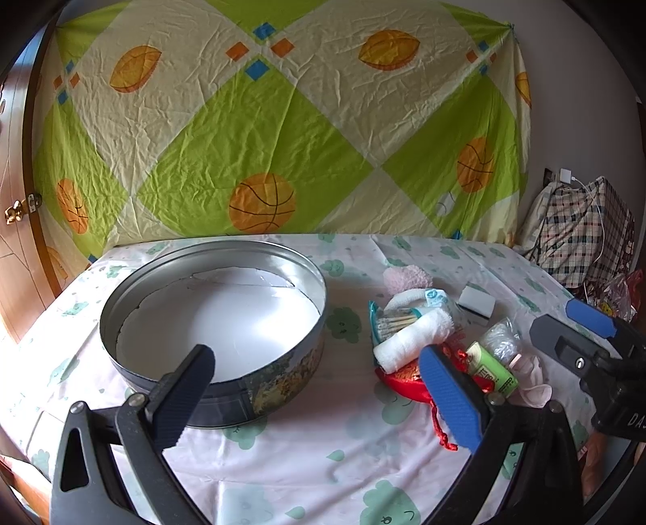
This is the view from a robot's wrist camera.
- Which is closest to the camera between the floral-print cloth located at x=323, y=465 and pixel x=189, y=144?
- Between the floral-print cloth located at x=323, y=465 and pixel x=189, y=144, the one closer to the camera is the floral-print cloth located at x=323, y=465.
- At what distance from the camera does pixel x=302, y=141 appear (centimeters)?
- Relative to the camera, pixel x=302, y=141 sits at a depth of 44.2 centimeters.
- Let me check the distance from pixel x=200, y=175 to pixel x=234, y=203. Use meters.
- distance from pixel x=200, y=175 to pixel x=234, y=203 is roughly 0.101 meters
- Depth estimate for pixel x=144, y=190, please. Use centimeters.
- Relative to the camera, pixel x=144, y=190 sits at a depth of 43.8 centimeters.
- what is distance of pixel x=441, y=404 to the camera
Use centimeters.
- In camera coordinates, pixel x=441, y=404 has a depth of 8.0 centimeters.
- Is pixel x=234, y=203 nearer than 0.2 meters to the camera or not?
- Nope.
